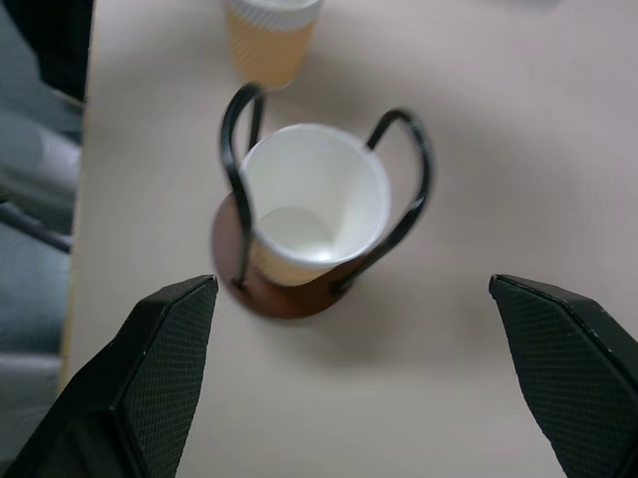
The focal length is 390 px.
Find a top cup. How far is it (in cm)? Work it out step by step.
Location: (269, 32)
Opposite edges: (229, 44), (307, 44)
Size in the image = 307 − 229 = 78 px
Actual size ≈ 5.6 cm
Depth = focal length × actual size / size in the image = 390 × 5.6 / 78 = 28.0 cm
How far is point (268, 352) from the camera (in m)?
0.25
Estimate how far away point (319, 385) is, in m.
0.25
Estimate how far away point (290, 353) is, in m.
0.26
